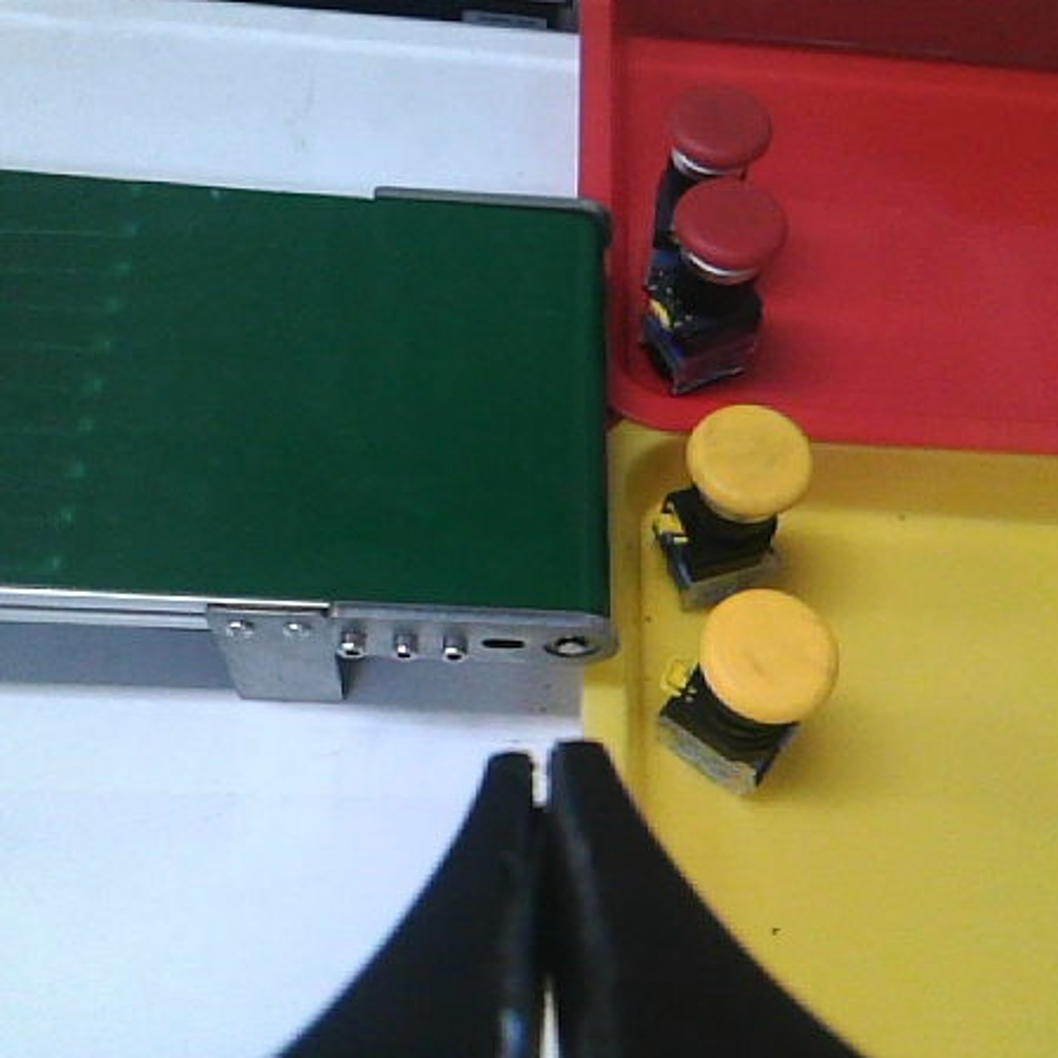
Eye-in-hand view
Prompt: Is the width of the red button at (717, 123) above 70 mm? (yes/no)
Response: no

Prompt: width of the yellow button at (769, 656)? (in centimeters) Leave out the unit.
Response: 3.7

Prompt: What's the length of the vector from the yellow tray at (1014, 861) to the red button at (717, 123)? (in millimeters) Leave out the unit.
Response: 264

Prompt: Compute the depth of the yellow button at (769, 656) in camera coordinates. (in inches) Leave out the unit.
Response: 12.4

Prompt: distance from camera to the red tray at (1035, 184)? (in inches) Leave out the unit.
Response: 20.0

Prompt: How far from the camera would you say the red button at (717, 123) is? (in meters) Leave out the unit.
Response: 0.408

